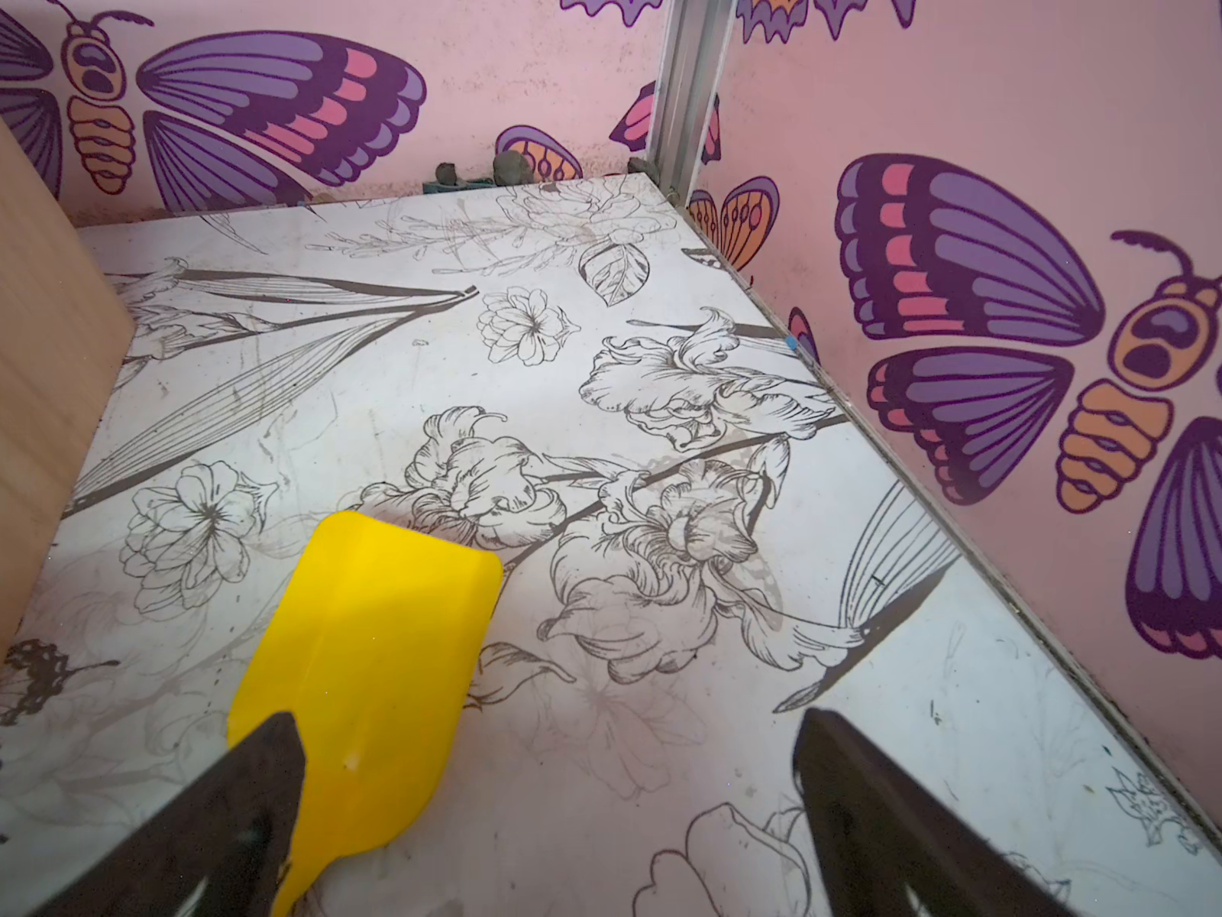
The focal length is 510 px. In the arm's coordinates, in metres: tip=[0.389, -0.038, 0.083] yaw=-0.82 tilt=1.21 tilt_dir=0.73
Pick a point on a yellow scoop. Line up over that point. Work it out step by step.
Yellow scoop: pixel (376, 632)
Spot straight below the gripper: (544, 821)
Offset right in the picture ≈ -0.056 m
Offset up in the picture ≈ 0.045 m
Picture right, in the arm's axes = (cos(yaw), sin(yaw)) = (cos(-0.82), sin(-0.82)) = (0.682, -0.731)
Picture up, in the arm's axes = (-sin(yaw), cos(yaw)) = (0.731, 0.682)
Move = offset right × picture right + offset up × picture up = -0.056 × (0.682, -0.731) + 0.045 × (0.731, 0.682) = (-0.005, 0.072) m
New position = tip + move = (0.389, -0.038) + (-0.005, 0.072) = (0.384, 0.034) m
Length of the move = √((-0.005)² + 0.072²) = 0.072 m
Lined up to begin with (within 0.02 m)? 0.072 ≥ 0.02, so no
